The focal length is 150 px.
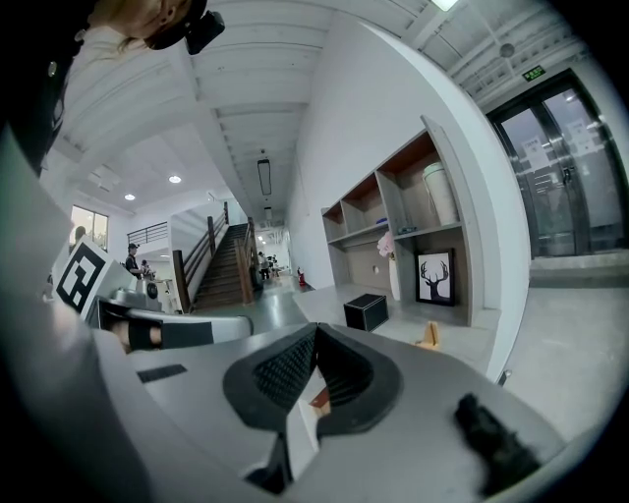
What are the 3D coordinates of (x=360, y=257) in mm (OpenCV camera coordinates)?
(274, 43, 947)

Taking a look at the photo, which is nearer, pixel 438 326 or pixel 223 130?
pixel 438 326

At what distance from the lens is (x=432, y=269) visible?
1.526 feet

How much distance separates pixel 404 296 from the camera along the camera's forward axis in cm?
50.5

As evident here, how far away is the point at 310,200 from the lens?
6.274 ft

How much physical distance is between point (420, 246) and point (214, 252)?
4.85m

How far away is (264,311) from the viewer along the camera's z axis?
2.04 metres

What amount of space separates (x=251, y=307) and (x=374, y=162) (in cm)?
262.2

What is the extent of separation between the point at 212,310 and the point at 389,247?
3.06m

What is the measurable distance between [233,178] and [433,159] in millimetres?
3207

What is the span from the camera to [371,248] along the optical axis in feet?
2.73

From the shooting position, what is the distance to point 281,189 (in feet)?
11.63

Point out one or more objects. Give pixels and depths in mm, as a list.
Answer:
- box (366,310): 399 mm

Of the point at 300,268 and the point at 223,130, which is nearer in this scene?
the point at 223,130

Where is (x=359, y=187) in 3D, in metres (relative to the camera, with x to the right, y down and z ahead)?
(0.195, -0.306, 0.658)

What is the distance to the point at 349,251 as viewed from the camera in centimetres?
105.9

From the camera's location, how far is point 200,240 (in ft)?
11.01

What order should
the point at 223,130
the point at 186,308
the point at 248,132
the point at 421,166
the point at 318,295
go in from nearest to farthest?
the point at 421,166 < the point at 318,295 < the point at 223,130 < the point at 248,132 < the point at 186,308
